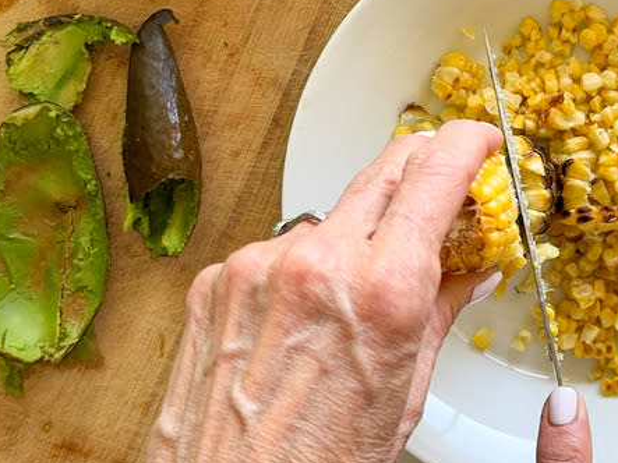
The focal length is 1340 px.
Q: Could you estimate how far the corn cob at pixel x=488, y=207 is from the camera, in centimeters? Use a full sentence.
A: The distance from the camera to the corn cob at pixel x=488, y=207 is 46.6 centimeters.
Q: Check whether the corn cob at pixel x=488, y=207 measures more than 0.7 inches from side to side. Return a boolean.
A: True
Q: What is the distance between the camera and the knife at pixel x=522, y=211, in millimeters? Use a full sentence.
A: From the lens, the knife at pixel x=522, y=211 is about 519 millimeters away.
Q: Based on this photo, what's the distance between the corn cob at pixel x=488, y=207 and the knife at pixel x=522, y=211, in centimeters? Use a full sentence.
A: The Euclidean distance from the corn cob at pixel x=488, y=207 to the knife at pixel x=522, y=211 measures 5.5 centimeters.
